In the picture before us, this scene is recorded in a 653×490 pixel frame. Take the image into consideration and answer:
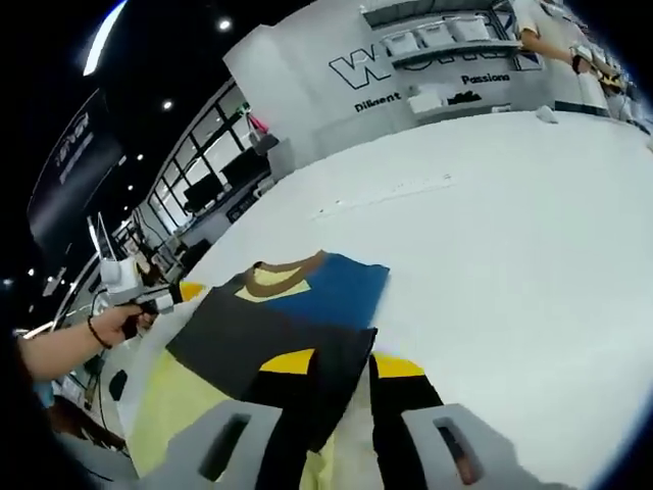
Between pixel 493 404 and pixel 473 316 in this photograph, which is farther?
pixel 473 316

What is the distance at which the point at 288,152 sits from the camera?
192.0 centimetres

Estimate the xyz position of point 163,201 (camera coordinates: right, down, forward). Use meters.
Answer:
(-4.865, -1.505, 4.368)

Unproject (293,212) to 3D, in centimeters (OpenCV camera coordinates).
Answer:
(-10.6, -9.9, 48.5)

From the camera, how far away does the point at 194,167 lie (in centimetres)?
360.0

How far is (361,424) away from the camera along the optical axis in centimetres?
10.5

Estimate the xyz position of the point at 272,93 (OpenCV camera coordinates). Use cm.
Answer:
(-77.2, -189.0, 189.5)

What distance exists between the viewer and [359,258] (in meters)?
0.240

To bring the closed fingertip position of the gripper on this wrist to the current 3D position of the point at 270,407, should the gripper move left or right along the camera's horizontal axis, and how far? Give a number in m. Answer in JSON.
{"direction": "left", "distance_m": 0.035}

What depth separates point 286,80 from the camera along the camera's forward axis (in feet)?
5.905

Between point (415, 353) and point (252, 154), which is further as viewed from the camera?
point (252, 154)

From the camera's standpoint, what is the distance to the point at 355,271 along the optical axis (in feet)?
0.723

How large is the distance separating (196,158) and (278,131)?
2.639 metres

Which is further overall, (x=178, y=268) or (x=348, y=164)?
(x=178, y=268)

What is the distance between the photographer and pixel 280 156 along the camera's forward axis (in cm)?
200.6

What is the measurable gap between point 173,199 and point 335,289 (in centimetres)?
610.2

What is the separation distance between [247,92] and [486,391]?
2990 millimetres

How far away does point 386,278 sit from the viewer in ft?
0.627

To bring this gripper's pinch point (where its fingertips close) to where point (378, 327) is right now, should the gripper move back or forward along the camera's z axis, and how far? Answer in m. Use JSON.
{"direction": "forward", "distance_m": 0.034}

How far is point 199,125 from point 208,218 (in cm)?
265.9

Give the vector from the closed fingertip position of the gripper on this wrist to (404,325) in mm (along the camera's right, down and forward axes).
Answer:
(38, -3, 25)

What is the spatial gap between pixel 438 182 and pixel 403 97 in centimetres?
226.7

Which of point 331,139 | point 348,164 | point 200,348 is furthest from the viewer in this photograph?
point 331,139

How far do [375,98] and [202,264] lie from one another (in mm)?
2367

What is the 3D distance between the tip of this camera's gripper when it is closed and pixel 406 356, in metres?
0.038

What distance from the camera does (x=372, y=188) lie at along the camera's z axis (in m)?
0.384

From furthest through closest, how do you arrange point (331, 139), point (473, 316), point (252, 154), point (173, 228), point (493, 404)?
point (173, 228) > point (252, 154) > point (331, 139) > point (473, 316) > point (493, 404)
